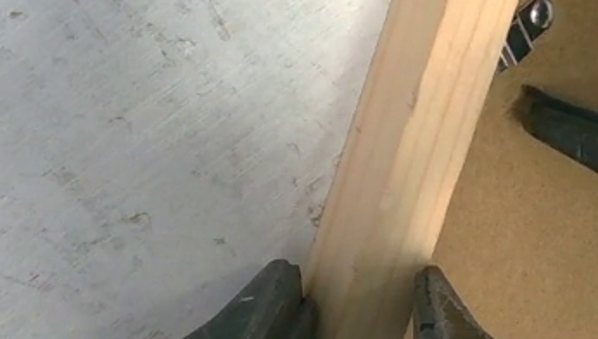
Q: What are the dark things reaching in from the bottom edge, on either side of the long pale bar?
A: gripper fingers
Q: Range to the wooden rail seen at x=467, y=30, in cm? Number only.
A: 13
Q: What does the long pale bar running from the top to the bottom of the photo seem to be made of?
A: It seems to be made of wood.
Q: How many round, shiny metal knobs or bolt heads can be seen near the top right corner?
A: one
